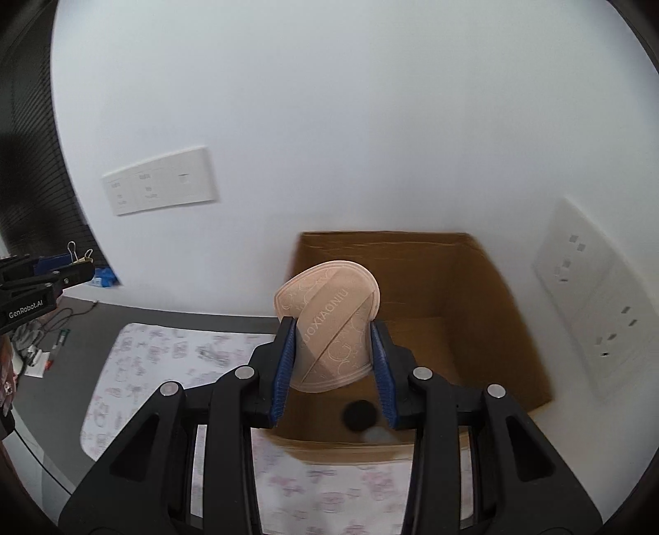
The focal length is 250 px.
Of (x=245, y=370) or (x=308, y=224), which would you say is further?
(x=308, y=224)

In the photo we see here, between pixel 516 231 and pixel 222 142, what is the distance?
55.1cm

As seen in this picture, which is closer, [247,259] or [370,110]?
[370,110]

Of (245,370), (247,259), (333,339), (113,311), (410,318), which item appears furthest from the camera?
(113,311)

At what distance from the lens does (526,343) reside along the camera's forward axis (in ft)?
0.71

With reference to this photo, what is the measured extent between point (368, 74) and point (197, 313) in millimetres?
621

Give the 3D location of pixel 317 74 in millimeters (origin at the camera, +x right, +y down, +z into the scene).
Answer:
(-13, -247, 265)

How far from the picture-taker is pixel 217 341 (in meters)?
0.51

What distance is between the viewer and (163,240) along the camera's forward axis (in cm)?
43.4

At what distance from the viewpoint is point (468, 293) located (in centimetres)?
36.6

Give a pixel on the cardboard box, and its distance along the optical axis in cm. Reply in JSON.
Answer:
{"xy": [507, 296], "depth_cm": 27.1}

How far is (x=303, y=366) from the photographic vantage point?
11.6cm

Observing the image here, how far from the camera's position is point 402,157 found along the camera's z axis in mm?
338

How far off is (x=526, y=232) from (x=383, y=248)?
1.040 ft

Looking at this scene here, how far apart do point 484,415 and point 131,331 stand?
76.1 centimetres

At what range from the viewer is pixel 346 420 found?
1.193 ft

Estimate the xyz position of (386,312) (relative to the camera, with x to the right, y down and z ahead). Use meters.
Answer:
(0.125, 0.104, 0.520)

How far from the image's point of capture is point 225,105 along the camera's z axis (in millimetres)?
286
